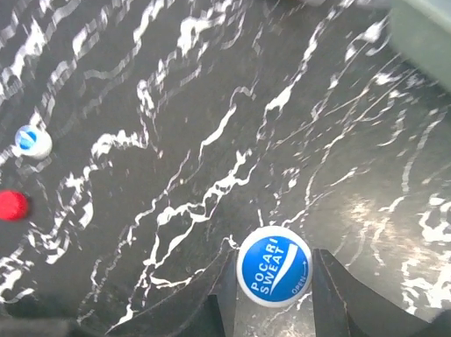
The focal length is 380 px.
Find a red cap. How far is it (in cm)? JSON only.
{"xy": [10, 201], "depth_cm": 39.9}
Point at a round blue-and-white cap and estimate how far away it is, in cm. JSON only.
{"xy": [274, 258], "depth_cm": 13.7}
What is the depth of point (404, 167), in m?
0.35
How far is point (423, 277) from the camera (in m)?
0.33
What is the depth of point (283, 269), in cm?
13.7
